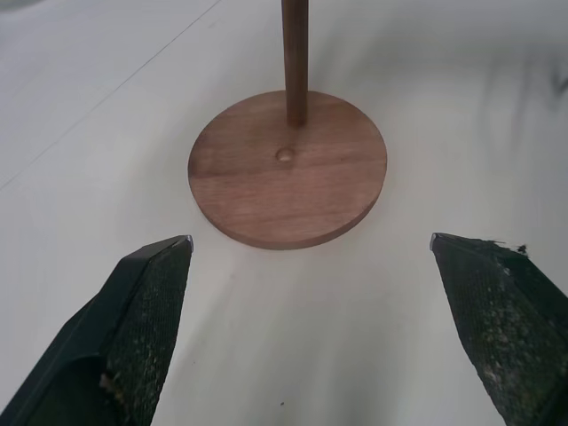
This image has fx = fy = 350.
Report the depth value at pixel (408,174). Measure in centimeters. 24.0
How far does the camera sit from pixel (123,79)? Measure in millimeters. 332
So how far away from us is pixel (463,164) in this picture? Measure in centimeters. 24.0
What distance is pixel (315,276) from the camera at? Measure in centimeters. 20.7
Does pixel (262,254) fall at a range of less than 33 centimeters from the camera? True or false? true
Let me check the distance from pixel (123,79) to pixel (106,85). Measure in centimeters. 1.7
